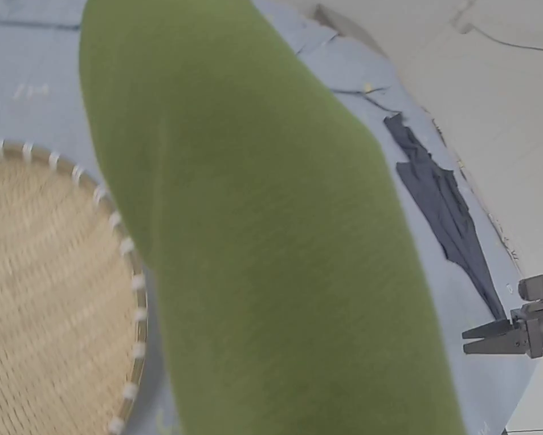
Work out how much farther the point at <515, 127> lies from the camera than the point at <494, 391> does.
~45 cm
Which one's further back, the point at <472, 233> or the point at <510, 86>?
the point at <510, 86>
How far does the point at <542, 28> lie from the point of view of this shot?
~75 cm
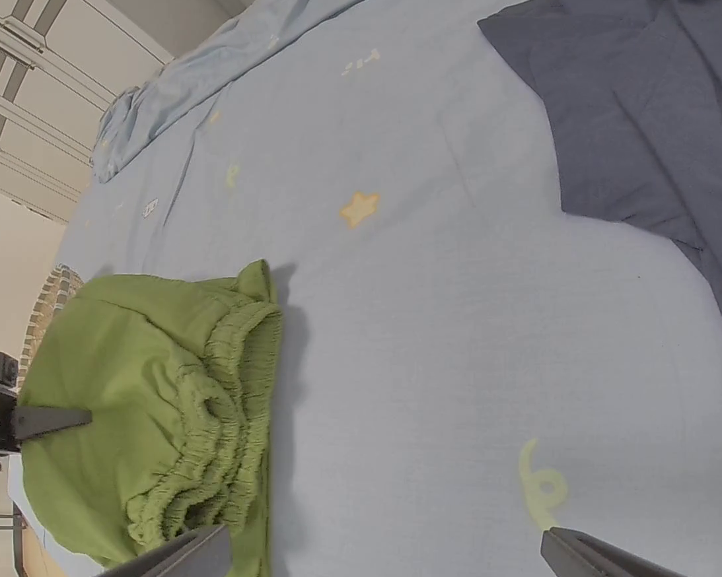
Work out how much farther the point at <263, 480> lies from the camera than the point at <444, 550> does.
~6 cm
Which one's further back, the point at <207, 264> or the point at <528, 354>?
the point at <207, 264>
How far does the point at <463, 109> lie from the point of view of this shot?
~27 cm
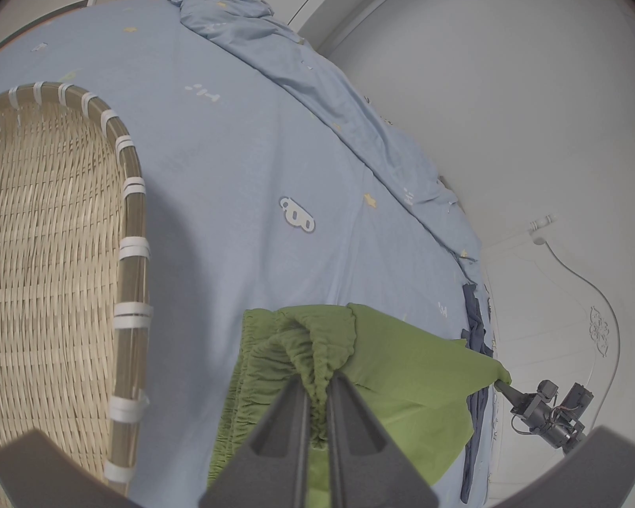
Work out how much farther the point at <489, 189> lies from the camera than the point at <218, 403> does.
~117 cm
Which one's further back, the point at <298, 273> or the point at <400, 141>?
the point at <400, 141>
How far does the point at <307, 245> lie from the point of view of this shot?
~23 cm
